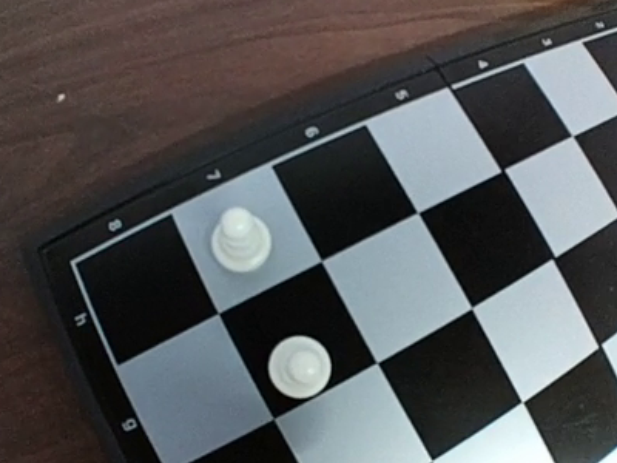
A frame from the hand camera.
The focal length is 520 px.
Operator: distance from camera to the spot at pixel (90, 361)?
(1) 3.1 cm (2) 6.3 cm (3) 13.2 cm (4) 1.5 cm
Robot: 3
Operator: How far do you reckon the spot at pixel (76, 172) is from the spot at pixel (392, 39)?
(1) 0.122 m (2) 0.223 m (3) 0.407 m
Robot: 1
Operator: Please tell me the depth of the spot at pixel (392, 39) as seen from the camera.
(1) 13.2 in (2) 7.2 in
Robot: 2
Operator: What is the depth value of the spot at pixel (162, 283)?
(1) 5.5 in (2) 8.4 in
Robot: 1
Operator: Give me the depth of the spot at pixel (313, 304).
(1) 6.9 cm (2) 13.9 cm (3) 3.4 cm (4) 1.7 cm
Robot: 2
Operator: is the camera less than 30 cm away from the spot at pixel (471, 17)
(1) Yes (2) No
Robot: 1
